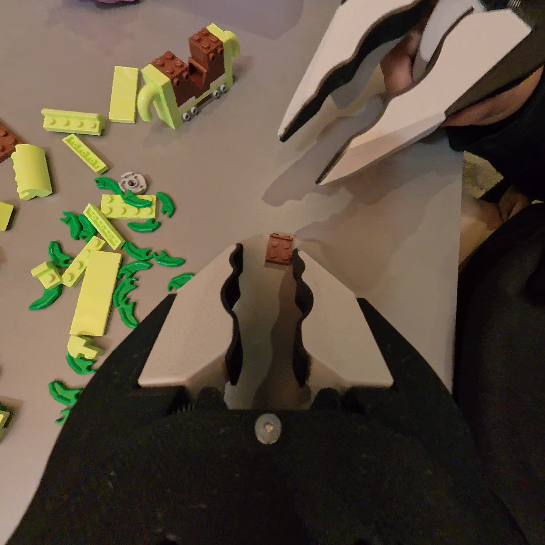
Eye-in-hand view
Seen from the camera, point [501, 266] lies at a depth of 16 centimetres.
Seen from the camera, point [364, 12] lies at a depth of 11 centimetres.
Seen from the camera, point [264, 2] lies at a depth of 21 centimetres.
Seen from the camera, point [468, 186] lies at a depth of 106 centimetres.
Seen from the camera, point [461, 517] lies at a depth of 4 centimetres.
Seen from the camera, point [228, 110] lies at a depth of 18 centimetres.
